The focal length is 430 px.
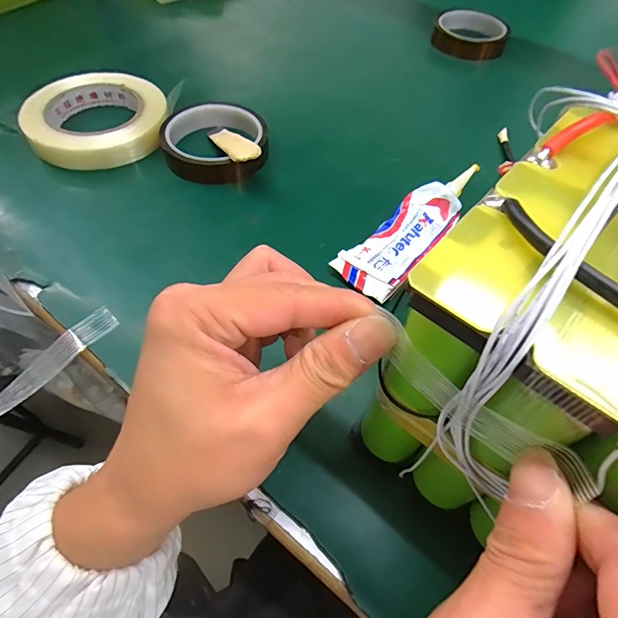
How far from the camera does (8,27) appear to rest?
0.52m

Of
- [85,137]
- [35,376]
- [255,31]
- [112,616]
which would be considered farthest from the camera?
[255,31]

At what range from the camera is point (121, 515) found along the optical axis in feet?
0.52

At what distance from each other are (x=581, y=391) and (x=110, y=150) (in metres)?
0.38

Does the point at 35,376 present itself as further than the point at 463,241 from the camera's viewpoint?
Yes

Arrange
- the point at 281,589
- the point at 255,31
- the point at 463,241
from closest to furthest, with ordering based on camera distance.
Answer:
the point at 463,241 → the point at 281,589 → the point at 255,31

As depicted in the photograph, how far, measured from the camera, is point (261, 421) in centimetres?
14.6

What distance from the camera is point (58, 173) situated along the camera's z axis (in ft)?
1.22

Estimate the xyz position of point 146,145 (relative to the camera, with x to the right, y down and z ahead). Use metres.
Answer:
(-0.144, -0.145, 0.377)

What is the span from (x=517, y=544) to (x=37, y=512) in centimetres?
18.1

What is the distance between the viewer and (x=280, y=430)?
14.8 centimetres

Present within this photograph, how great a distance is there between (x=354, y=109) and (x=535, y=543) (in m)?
0.39

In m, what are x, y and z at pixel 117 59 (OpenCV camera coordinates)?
(-0.209, -0.272, 0.464)

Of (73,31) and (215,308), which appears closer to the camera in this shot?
(215,308)

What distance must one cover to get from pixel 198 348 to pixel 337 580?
142 mm

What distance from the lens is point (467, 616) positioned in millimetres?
114

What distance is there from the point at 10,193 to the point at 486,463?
0.40 metres

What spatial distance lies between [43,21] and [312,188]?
0.47 meters

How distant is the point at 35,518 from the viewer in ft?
0.57

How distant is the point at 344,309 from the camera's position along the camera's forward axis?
0.527 feet

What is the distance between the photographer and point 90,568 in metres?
0.17

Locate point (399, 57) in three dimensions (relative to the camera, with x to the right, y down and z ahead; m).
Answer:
(0.109, -0.302, 0.510)

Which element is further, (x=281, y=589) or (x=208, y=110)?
(x=208, y=110)
